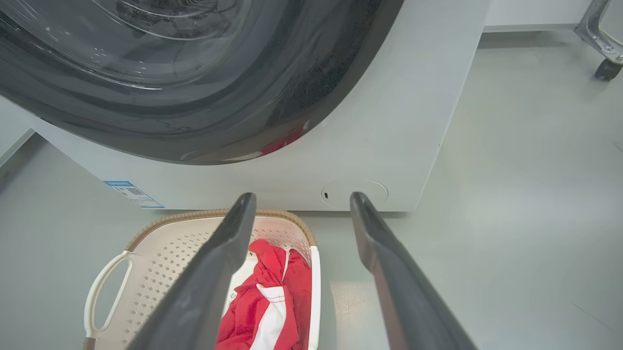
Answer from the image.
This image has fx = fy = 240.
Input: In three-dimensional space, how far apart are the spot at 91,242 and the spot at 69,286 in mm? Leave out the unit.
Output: 106
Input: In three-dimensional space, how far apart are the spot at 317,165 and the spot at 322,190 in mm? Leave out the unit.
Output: 61
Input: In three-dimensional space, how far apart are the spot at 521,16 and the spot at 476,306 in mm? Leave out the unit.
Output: 800
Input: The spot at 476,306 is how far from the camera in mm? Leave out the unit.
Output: 341
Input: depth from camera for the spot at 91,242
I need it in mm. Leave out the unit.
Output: 552
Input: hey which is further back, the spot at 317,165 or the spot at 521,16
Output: spot at 521,16
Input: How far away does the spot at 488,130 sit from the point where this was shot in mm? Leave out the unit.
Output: 554
